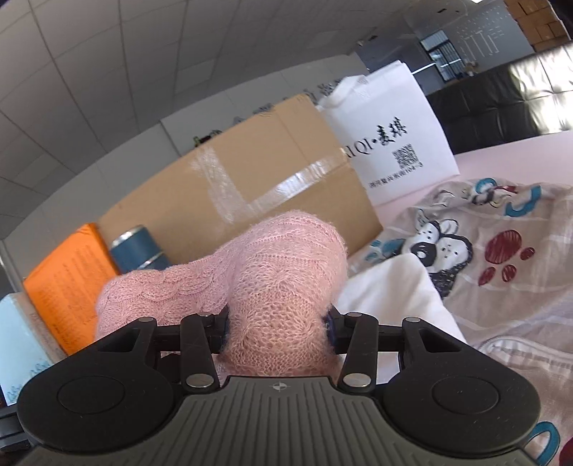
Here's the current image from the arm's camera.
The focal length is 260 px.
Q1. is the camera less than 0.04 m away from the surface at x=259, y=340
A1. no

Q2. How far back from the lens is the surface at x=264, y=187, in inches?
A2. 16.2 in

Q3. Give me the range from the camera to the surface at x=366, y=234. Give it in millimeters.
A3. 449 mm

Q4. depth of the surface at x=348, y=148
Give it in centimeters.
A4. 51.3 cm

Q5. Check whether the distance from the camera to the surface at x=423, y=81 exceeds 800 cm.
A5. no

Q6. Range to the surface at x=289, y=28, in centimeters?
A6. 288.3 cm

